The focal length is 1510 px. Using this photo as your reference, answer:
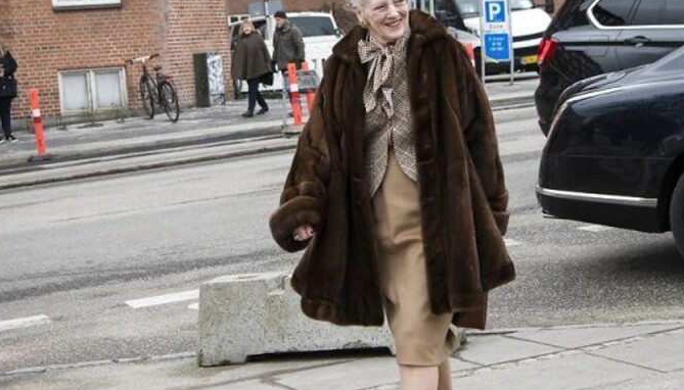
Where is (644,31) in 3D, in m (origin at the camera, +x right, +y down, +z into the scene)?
(2.61, -1.42, 13.03)

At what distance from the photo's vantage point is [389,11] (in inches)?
192

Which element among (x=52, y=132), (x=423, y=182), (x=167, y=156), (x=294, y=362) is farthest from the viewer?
(x=52, y=132)

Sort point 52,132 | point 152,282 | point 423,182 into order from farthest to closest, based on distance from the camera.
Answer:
1. point 52,132
2. point 152,282
3. point 423,182

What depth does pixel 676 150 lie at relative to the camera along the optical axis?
8.50 metres

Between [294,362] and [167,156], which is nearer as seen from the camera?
[294,362]

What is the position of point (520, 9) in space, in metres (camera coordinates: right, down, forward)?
(3.96, -4.10, 33.47)

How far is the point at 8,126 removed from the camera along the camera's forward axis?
26.7 m

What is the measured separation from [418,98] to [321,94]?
364 millimetres

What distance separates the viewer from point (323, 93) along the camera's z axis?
5085mm

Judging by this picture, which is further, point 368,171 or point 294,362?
point 294,362

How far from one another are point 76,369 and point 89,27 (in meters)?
23.6

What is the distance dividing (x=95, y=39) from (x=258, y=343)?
24037mm

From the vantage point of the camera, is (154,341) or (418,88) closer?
(418,88)

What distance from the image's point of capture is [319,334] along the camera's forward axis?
7.49 metres

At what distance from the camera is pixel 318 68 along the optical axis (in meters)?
35.1

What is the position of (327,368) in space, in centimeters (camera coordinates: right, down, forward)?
(-7, 83, 725)

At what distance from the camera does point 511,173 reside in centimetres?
1428

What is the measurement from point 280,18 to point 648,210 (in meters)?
20.1

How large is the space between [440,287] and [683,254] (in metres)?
3.90

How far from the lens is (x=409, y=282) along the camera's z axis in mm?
4984

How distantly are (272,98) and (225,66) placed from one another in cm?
205

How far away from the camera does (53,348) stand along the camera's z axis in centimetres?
867
